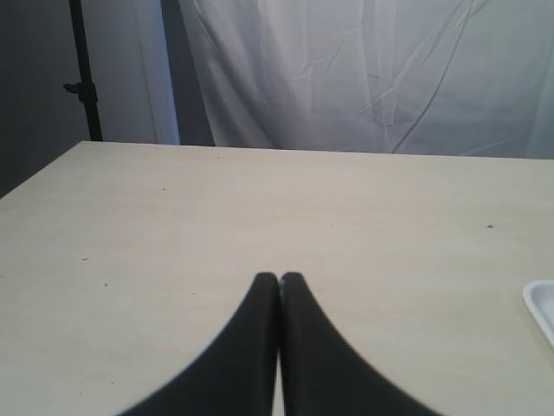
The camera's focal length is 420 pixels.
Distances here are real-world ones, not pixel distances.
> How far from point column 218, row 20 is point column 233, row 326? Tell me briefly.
They're about 32.7 in apart.
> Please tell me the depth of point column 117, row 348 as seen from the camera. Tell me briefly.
I'd say 13.6 in.
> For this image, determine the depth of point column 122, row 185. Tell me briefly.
Point column 122, row 185 sits about 23.3 in away.
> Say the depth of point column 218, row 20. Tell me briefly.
Approximately 32.7 in.
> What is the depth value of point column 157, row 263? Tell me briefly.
I'd say 17.3 in.
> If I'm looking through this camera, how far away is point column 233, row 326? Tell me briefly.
Close to 3.4 in.
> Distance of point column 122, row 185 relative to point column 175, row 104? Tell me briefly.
About 19.4 in apart.
